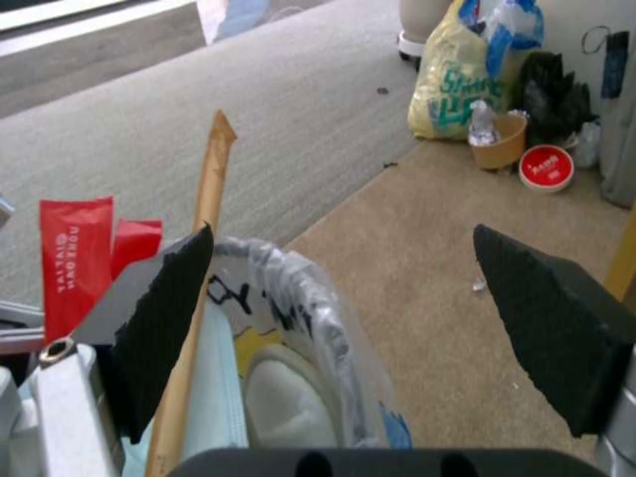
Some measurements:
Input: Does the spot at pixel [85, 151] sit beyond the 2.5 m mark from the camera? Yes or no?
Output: no
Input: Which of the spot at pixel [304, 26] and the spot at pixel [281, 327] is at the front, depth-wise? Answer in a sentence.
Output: The nearer one is the spot at pixel [281, 327].
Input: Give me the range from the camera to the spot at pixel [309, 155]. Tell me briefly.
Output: Depth: 1.10 m.
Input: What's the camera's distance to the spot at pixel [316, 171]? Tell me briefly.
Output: 1.02 m or so.
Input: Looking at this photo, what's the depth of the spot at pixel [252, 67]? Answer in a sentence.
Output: I'd estimate 1.94 m.
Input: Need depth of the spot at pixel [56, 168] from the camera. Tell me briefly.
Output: Approximately 1.27 m.
